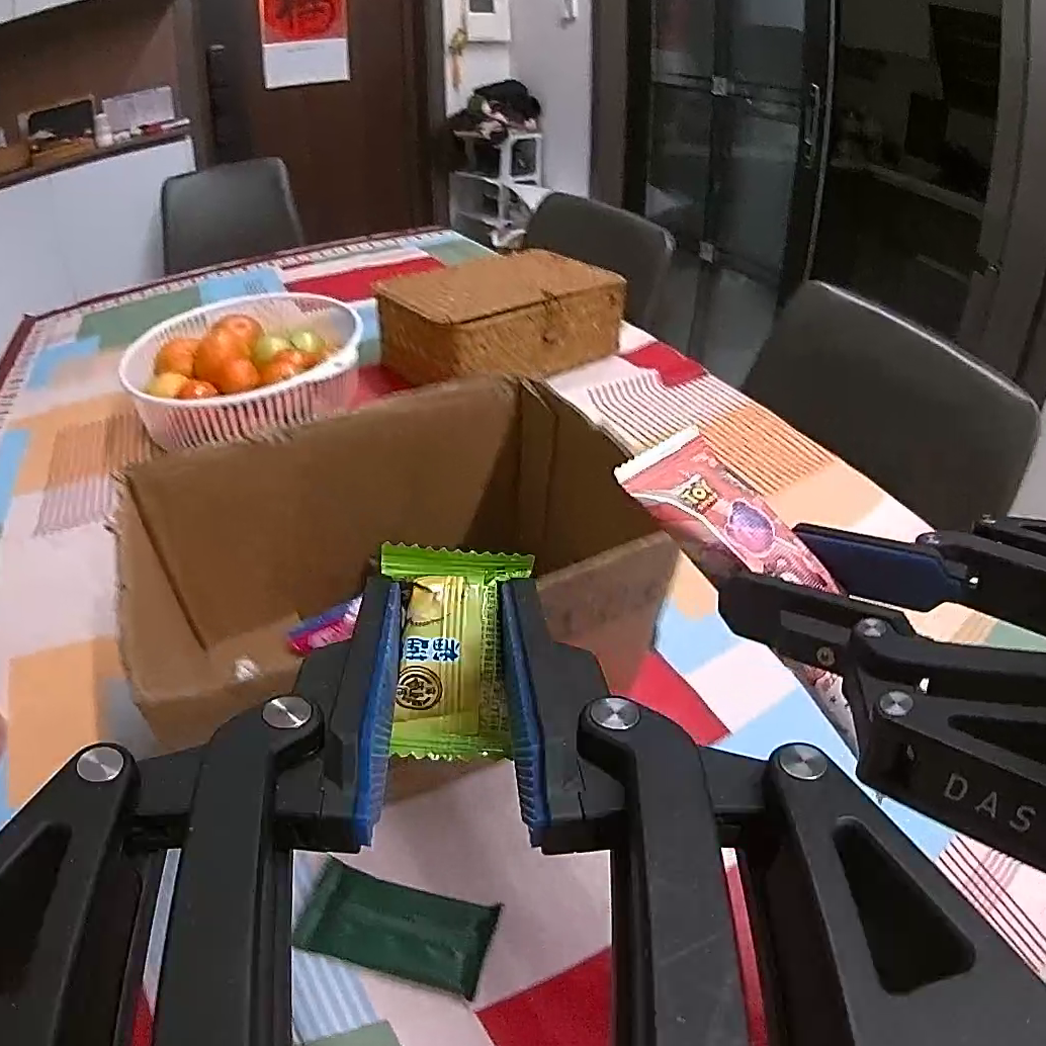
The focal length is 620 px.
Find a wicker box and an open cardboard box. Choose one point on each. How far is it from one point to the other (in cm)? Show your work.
Wicker box: at (503, 314), depth ≈ 59.8 cm
Open cardboard box: at (295, 531), depth ≈ 34.6 cm
Gap in the image plane ≈ 22.4 cm
Depth gap = 59.8 - 34.6 = 25.2 cm
Distance = sqrt(gap in the image plane^2 + depth gap^2) = sqrt(22.4^2 + 25.2^2) = 33.7 cm
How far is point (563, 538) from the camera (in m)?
0.363
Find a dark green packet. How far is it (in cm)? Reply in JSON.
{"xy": [397, 926], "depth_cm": 22.2}
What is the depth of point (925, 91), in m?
2.023
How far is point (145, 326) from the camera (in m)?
0.878
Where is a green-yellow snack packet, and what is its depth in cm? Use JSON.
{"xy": [449, 668], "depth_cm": 11.8}
